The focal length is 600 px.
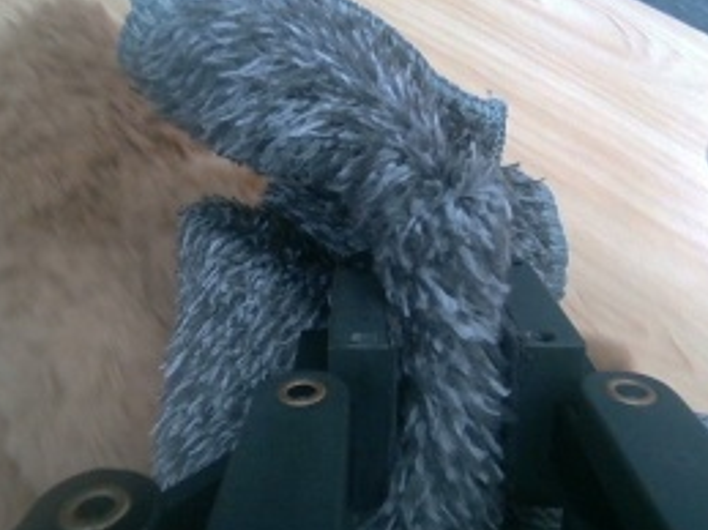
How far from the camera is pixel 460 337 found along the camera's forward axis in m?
0.081

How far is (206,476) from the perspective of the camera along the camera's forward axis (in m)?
0.068

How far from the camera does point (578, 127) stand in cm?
34.4

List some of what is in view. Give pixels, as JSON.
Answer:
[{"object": "bear", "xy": [31, 140]}]

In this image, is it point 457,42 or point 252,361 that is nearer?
point 252,361

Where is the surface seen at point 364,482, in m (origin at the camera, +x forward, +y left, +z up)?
(0.080, -0.002, -0.029)

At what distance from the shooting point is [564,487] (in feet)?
0.251

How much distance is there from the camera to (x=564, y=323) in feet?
0.267

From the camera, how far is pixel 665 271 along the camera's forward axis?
0.298 metres

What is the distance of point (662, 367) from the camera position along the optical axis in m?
0.274

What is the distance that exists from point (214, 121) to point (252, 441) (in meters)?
0.056

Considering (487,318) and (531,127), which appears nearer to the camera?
(487,318)

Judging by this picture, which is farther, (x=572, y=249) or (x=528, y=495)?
(x=572, y=249)

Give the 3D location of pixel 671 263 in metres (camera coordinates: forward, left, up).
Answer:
(0.300, -0.164, 0.001)

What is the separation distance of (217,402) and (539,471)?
1.91 inches

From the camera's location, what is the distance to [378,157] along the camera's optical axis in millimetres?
92

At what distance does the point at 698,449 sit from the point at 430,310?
36 mm
